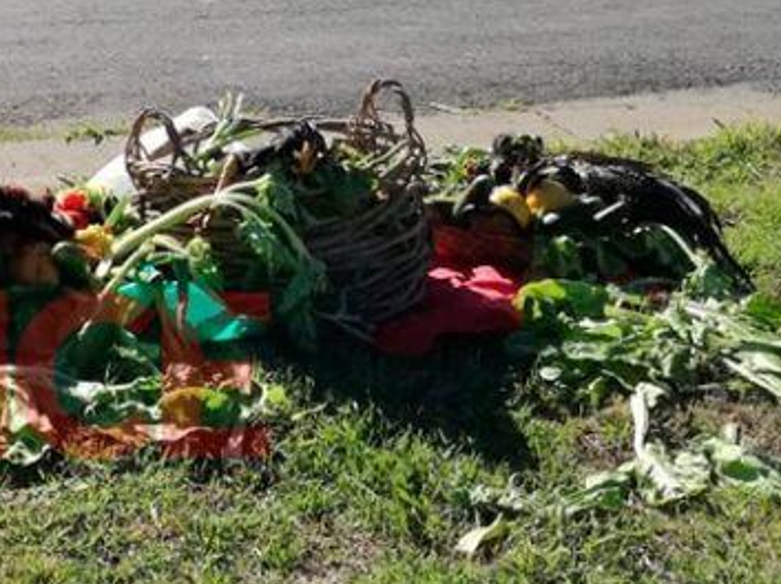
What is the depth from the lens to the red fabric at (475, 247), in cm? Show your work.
Edges: (432, 245), (529, 257)
Real span across the line of sight ≈ 24.5 cm
Span in the image = √((529 - 432)² + (257 - 245)²) = 98 px
Focal length ≈ 1630 px
Distance from the camera = focal length · real span / span in the image = 1630 · 24.5 / 98 = 407.5 cm
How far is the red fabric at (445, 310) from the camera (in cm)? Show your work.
Edges: (376, 328), (518, 291)
Real span across the line of sight ≈ 33.0 cm
Span in the image = √((518 - 376)² + (328 - 291)²) = 147 px
Distance from the camera = focal length · real span / span in the image = 1630 · 33.0 / 147 = 365.9 cm
